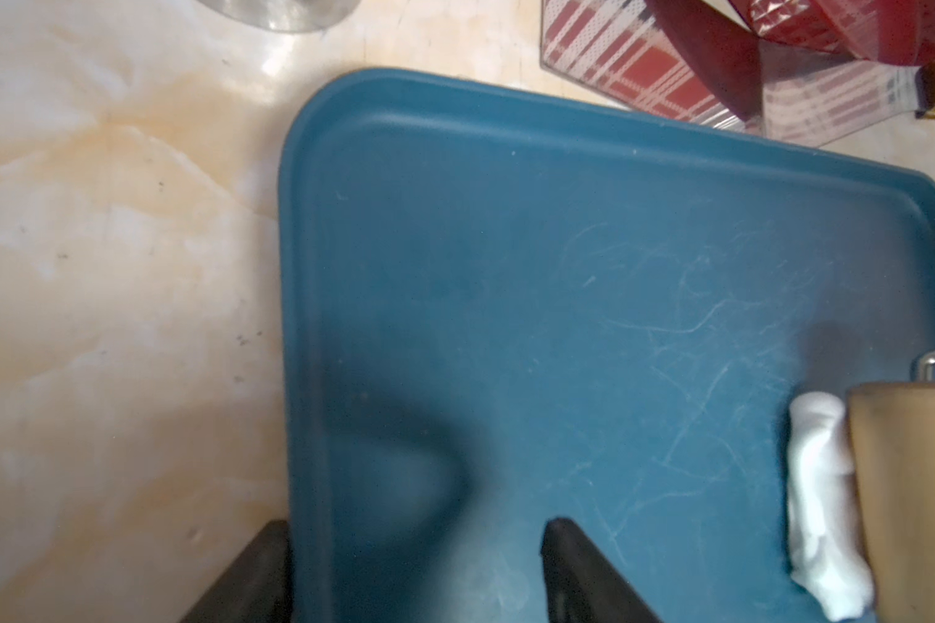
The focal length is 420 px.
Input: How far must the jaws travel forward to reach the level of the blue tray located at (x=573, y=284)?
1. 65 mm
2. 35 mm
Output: 1
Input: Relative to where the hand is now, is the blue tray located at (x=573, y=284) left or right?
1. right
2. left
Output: 1
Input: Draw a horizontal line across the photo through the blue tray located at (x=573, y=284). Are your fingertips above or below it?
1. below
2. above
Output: 1
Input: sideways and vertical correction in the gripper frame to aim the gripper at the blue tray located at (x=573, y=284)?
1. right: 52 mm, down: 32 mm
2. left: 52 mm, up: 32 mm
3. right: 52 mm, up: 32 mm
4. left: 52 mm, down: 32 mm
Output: 3
